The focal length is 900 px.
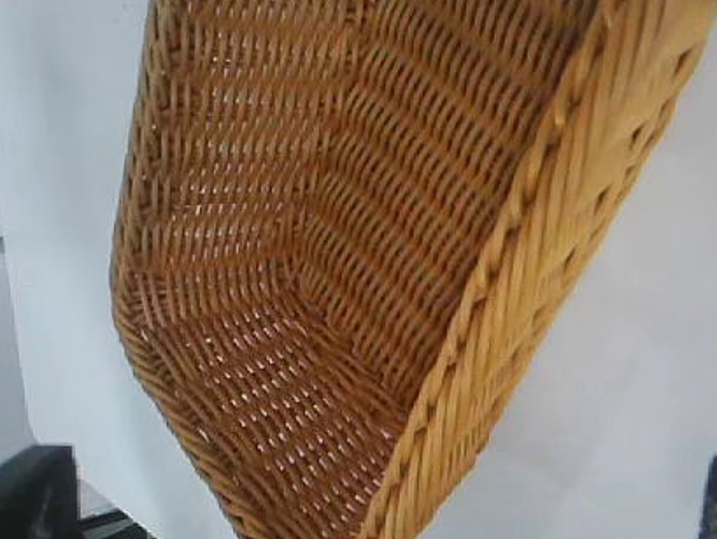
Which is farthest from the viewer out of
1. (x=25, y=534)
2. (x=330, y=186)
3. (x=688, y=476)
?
(x=330, y=186)

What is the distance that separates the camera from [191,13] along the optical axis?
1.052 feet

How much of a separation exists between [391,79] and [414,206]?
50mm

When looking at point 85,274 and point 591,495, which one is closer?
point 591,495

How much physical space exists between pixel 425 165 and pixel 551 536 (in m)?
0.15

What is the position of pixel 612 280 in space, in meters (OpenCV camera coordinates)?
(0.085, 0.004, 0.289)

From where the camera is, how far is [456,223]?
0.34 metres

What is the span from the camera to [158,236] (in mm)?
374

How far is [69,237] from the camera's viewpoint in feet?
2.15

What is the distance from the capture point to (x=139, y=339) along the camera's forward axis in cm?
38.1

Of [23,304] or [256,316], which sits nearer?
[256,316]

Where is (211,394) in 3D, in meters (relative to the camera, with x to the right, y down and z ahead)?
(-0.060, 0.052, 0.369)

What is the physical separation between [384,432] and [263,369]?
0.06m

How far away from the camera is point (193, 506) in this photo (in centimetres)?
57.5

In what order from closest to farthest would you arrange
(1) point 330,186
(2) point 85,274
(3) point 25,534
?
(3) point 25,534
(1) point 330,186
(2) point 85,274

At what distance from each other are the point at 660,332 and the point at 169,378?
200 millimetres

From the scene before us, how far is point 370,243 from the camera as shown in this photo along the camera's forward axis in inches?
14.74

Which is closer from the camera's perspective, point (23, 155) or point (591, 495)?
point (591, 495)

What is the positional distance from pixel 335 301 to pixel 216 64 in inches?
4.69

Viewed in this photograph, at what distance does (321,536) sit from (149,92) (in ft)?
0.57

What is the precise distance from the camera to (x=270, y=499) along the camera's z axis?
33.2 centimetres

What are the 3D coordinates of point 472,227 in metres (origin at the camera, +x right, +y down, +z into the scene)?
(0.044, -0.016, 0.330)

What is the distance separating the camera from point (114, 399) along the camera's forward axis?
25.36 inches
